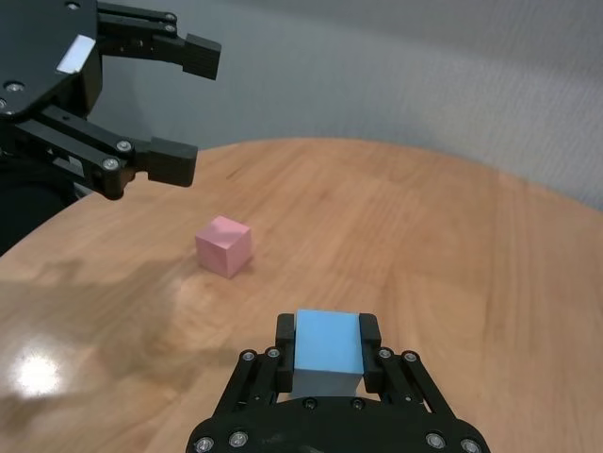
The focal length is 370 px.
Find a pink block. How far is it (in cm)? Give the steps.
Pixel: (224, 241)
Endpoints: (196, 235), (250, 257)
Apparent span = √((250 - 196)² + (257 - 235)²) = 58 px
Real span ≈ 4.6 cm
Distance from the camera = focal length · real span / apparent span = 370 · 4.6 / 58 = 29.3 cm
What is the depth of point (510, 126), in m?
0.435
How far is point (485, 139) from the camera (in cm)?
45.9
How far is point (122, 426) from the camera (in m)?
0.193
